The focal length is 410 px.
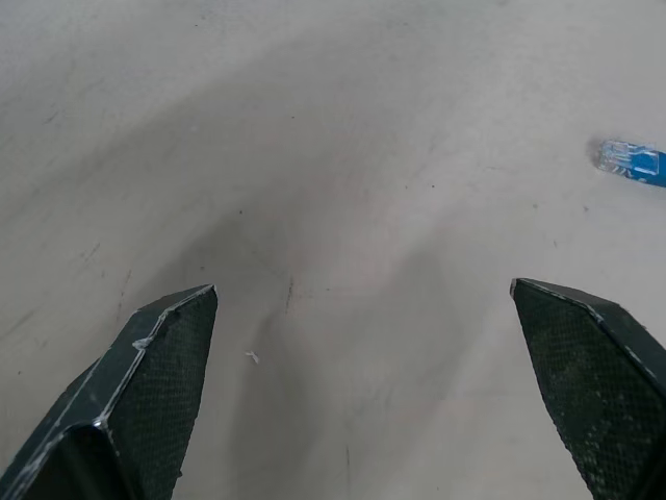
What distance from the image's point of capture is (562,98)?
0.174 m

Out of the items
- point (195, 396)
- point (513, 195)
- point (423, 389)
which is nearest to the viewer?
point (195, 396)

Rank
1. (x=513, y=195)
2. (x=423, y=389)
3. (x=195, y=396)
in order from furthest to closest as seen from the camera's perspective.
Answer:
1. (x=513, y=195)
2. (x=423, y=389)
3. (x=195, y=396)

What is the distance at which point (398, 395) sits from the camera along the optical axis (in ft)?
0.373

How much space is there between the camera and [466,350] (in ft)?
0.393

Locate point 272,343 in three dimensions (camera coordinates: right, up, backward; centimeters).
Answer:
(-1.5, -2.5, -11.4)

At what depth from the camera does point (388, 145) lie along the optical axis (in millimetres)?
148

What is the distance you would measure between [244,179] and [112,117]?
1.93 inches

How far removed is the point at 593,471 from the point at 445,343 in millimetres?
52

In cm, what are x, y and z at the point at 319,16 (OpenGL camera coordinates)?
(-0.3, 9.7, -16.9)

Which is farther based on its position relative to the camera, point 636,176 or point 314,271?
point 636,176

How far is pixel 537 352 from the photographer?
0.301 feet

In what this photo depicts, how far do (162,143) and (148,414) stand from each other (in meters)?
0.094

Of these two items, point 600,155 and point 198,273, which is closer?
point 198,273

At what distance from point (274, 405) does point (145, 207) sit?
69 mm

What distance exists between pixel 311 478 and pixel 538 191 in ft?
0.408

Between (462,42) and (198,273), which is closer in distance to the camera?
(198,273)

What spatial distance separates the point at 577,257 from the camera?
14.0 centimetres

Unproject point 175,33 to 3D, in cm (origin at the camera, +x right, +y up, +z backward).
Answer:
(-5.7, 8.2, -15.3)

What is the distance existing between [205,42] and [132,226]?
0.080 metres

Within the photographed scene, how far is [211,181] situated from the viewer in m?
0.130

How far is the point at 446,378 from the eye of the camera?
11.6 centimetres

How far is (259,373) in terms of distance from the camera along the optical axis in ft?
0.362
